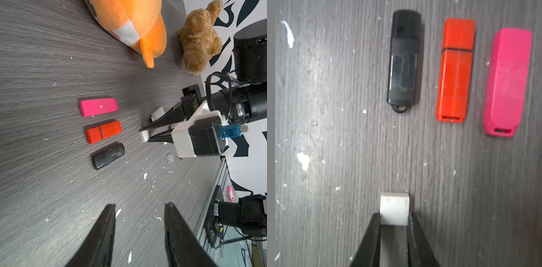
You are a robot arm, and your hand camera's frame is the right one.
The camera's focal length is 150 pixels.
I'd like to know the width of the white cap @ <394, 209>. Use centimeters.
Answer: 1.8 cm
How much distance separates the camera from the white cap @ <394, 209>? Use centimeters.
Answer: 9.0 cm
